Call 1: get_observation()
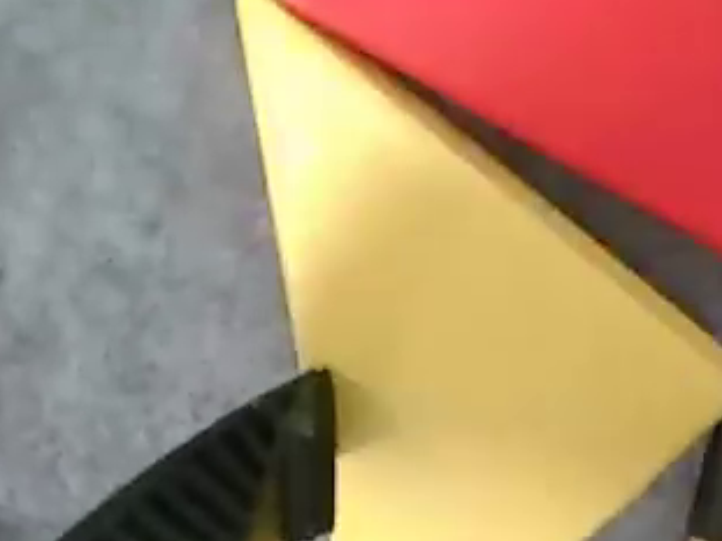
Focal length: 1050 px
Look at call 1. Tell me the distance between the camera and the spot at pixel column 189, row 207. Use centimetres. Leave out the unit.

12.3

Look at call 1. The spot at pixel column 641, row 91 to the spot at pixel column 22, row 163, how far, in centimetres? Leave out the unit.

7.0

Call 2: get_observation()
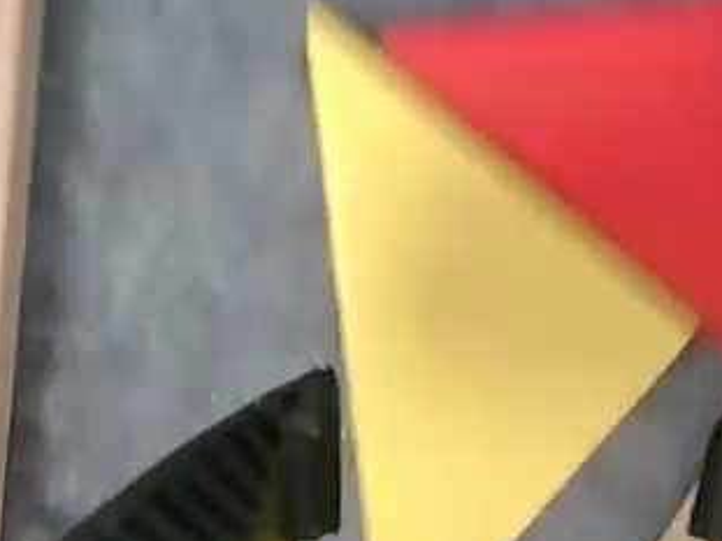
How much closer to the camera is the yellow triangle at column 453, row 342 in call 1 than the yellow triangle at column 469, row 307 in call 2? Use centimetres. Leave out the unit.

3.1

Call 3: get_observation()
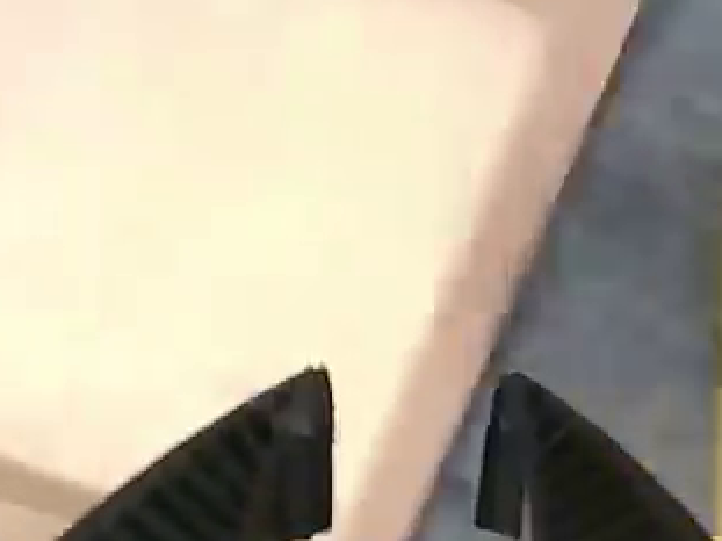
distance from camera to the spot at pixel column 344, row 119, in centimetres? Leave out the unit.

16.9

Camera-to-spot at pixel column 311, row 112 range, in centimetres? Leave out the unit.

16.9

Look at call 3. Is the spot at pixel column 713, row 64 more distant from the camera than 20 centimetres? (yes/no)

No.

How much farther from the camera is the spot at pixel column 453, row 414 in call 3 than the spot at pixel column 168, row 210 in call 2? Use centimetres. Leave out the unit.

2.5

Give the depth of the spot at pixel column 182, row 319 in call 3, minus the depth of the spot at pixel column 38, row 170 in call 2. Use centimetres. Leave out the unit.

2.5

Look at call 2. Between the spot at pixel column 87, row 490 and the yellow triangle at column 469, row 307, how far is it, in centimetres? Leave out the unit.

6.6

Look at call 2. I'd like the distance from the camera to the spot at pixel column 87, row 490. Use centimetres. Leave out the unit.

16.3

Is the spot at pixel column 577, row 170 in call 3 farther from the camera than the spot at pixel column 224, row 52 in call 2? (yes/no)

Yes.

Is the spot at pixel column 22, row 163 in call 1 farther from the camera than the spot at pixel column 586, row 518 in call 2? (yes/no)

No.

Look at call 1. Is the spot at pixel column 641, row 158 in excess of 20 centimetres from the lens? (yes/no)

No.

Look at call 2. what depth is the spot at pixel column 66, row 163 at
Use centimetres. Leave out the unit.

15.2

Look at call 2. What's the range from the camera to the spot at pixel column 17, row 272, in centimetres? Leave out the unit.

15.2

